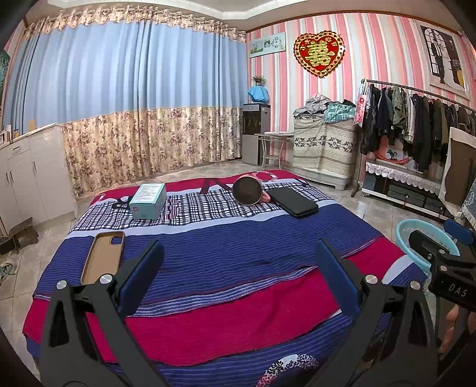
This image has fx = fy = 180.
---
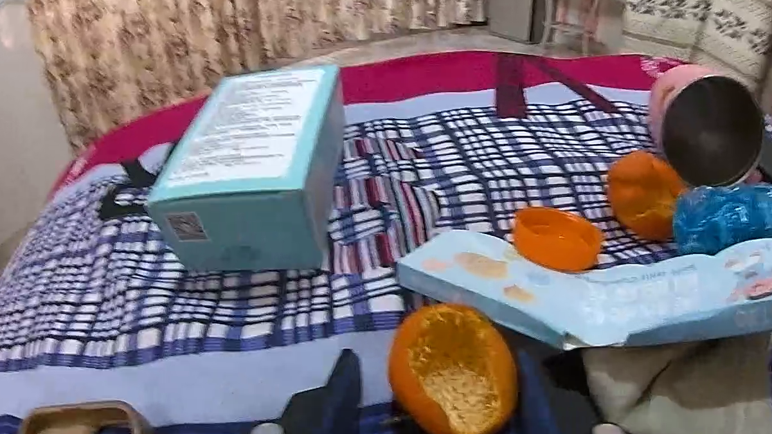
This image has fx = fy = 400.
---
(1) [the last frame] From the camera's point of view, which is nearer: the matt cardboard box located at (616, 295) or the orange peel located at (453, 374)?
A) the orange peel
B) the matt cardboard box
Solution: A) the orange peel
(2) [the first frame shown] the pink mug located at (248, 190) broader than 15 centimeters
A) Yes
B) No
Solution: B) No
